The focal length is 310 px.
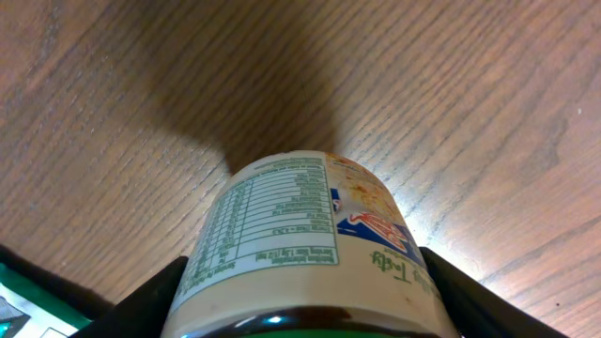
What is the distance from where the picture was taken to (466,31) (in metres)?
0.124

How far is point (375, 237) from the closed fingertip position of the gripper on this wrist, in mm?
35

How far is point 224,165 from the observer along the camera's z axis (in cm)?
13.6

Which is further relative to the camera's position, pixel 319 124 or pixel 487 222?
pixel 487 222

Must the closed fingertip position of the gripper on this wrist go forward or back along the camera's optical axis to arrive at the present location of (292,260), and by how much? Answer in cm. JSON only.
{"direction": "back", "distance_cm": 3.2}

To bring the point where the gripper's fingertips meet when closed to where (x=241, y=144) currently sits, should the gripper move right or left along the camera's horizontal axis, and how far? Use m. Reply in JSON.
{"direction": "left", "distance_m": 0.024}

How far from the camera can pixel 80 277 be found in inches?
5.89

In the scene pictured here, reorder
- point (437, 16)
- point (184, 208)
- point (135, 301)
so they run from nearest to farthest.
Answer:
point (135, 301) → point (437, 16) → point (184, 208)

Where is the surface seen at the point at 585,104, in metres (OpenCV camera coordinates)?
(0.133, -0.029, 0.139)

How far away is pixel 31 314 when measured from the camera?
0.454ft

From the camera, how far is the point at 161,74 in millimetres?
121

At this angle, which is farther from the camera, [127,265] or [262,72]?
[127,265]

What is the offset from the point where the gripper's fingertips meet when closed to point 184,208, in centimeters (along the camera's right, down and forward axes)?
(-5.2, -1.6, 4.7)

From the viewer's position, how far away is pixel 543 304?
18.0 cm

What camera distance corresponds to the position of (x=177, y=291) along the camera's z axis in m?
0.072

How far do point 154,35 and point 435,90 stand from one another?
11.7 centimetres

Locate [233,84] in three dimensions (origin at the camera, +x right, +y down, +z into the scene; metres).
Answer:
(-0.026, -0.034, 0.124)

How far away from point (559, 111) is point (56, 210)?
235 mm

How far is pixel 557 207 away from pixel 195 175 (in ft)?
0.602

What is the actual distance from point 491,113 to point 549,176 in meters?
0.050

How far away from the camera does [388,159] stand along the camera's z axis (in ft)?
0.462

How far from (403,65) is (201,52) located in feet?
0.270

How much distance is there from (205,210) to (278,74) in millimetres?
70

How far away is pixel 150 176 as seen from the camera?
0.135 metres

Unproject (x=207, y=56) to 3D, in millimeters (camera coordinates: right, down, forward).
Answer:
(-36, -44, 120)

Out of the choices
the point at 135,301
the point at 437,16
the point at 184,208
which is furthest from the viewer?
the point at 184,208

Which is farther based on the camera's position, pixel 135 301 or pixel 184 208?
pixel 184 208
